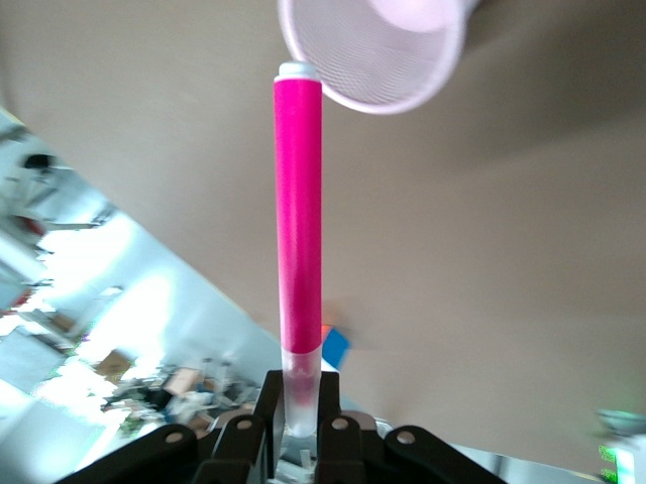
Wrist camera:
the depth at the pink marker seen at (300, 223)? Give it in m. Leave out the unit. 0.116
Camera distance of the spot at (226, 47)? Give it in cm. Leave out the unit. 34.0
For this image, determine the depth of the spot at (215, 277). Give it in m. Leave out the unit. 0.741
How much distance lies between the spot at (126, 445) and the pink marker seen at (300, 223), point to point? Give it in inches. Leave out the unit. 3.1
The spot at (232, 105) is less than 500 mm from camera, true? yep
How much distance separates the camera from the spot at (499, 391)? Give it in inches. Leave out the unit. 23.6
